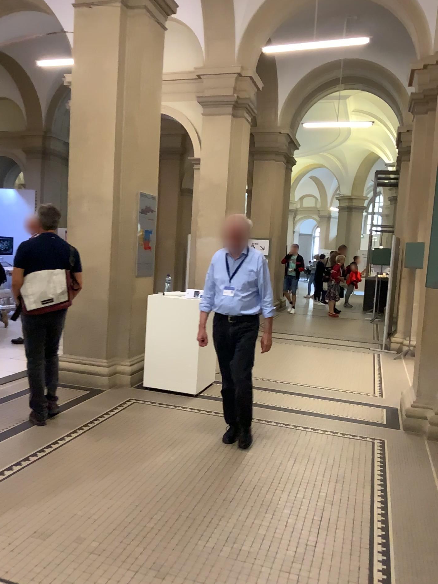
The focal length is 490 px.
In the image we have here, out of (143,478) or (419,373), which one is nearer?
(143,478)

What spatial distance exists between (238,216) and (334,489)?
2.01m

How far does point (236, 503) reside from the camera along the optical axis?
116 inches

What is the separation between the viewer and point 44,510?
2751mm

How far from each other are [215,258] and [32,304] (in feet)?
4.86

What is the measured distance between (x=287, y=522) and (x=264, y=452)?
0.95m

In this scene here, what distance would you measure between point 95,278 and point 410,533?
354cm

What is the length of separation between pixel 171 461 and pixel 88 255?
2.35 metres

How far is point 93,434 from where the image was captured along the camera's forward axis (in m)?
3.90

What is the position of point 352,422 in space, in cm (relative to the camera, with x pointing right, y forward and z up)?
(122, 450, -119)

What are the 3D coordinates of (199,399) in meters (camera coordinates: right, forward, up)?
(-0.19, 4.91, -1.06)

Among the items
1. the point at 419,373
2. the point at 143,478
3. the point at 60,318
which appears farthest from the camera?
the point at 419,373

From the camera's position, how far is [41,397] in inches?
163

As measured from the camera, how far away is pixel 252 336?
12.4ft

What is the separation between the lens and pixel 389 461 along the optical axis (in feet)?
12.1

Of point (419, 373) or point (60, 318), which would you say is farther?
point (419, 373)

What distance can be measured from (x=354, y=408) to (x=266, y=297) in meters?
1.71

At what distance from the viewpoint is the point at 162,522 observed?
269 centimetres

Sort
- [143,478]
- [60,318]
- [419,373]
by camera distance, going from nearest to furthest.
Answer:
[143,478] → [60,318] → [419,373]

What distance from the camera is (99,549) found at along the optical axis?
242 centimetres

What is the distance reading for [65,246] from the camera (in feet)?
13.2

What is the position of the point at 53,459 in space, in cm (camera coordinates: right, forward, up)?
(-114, 341, -115)
